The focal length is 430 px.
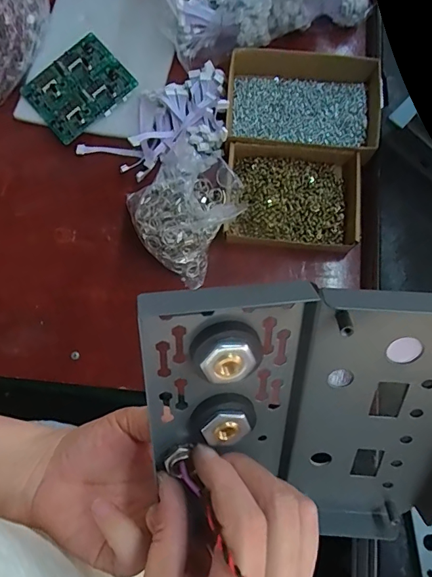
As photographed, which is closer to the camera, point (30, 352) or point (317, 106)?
point (30, 352)

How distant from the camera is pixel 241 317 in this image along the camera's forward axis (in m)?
0.181

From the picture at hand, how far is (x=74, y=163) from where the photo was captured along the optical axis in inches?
24.04

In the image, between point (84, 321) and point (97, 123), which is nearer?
point (84, 321)

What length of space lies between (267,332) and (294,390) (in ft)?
0.125

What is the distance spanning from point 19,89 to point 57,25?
0.395 feet

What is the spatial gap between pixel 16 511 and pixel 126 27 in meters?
0.680

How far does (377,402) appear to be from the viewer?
20.4cm

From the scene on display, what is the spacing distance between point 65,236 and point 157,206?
0.149 m

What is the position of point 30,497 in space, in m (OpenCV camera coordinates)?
(-0.108, 0.122, 0.249)

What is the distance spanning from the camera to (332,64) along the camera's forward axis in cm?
62.3

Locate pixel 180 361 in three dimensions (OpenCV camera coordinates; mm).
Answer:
(-16, 32, 188)

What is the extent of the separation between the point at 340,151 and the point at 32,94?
447 millimetres

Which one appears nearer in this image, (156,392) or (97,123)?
(156,392)

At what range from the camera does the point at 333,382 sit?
0.198 meters

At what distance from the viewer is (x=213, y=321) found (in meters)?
0.179

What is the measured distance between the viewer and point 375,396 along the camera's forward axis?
201 mm

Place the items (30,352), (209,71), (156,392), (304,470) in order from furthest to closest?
(209,71)
(30,352)
(304,470)
(156,392)

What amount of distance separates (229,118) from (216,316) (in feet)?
1.605

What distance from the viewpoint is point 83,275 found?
57.3 centimetres

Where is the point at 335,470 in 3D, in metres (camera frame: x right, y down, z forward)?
(0.065, 0.098, 0.232)

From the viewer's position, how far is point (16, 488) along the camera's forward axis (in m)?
0.252

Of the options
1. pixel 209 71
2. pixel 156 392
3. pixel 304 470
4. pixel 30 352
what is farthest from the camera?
pixel 209 71
